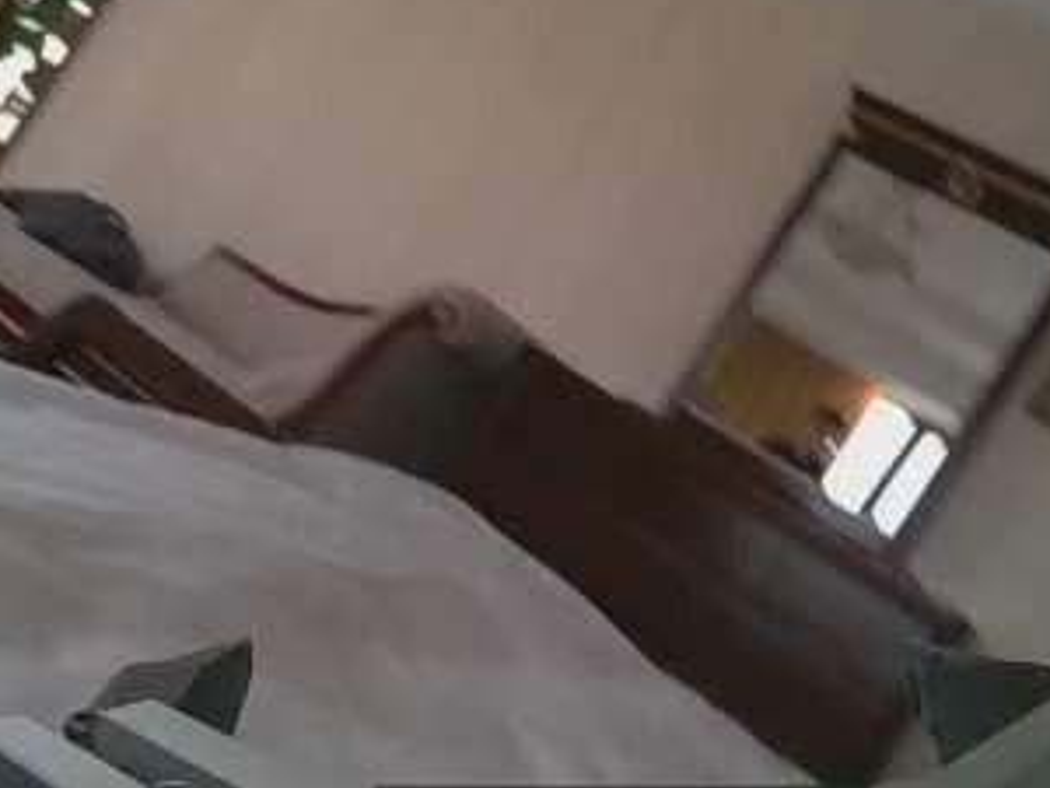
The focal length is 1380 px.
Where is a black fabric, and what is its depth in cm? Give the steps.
Pixel: (75, 222)
Edges: (20, 190), (145, 268)
Apparent size = sqrt((145 - 20)^2 + (268 - 190)^2) = 147 px
True size ≈ 40.1 cm
Distance = focal length * true size / apparent size = 1380 * 40.1 / 147 = 376.4 cm
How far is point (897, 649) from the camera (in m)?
2.780
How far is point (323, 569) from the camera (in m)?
0.873
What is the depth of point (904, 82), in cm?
353.3
